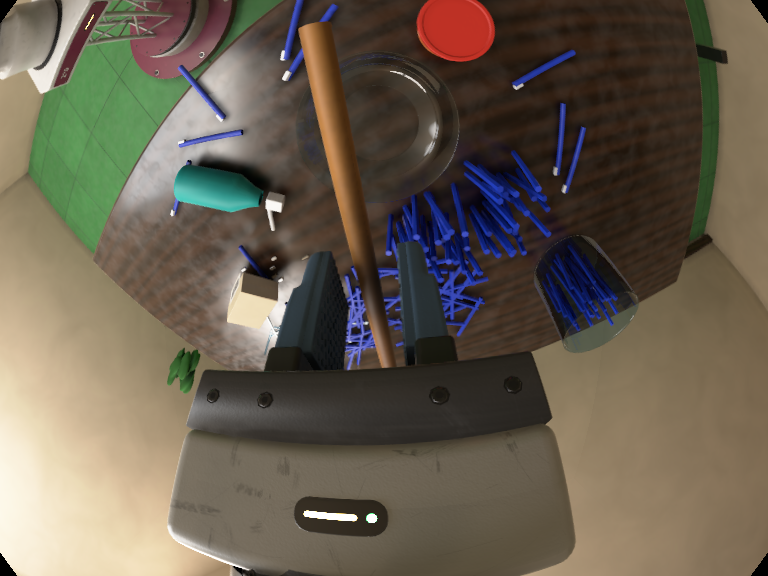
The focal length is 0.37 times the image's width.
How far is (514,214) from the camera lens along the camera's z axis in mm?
474

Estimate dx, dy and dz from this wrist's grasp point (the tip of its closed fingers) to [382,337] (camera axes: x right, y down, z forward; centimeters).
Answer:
(0.5, 3.1, 1.9)

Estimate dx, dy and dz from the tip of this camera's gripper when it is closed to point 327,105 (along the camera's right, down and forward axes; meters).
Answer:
(-0.011, -0.050, -0.060)

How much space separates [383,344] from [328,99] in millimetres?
123

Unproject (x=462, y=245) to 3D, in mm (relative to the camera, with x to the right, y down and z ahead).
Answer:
(136, -74, 470)

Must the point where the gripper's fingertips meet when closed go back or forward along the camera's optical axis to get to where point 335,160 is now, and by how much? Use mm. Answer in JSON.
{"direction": "back", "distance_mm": 47}

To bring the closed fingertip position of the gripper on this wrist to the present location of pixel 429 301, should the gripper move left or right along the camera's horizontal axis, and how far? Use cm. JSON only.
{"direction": "right", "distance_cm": 2.1}

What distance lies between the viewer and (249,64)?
11.24 inches

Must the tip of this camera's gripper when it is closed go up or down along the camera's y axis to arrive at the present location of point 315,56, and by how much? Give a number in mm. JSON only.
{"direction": "up", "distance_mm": 62}

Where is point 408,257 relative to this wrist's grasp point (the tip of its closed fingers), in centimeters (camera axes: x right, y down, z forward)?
(1.6, -0.7, -2.4)

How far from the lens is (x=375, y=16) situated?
25.2 cm

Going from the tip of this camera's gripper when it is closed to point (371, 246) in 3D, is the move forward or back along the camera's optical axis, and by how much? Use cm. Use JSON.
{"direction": "back", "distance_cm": 1.9}

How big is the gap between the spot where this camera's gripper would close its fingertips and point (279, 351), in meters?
0.062

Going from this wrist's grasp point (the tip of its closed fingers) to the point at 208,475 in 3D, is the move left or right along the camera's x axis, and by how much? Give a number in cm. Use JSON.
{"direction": "left", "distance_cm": 3.6}

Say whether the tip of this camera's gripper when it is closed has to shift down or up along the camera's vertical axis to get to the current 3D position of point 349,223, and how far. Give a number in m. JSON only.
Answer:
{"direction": "up", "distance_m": 0.019}

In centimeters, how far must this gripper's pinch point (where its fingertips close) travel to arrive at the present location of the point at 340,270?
44.5

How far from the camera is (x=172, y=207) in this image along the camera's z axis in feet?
1.443

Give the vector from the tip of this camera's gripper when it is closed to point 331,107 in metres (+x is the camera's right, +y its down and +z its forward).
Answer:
(-0.010, -0.050, -0.060)
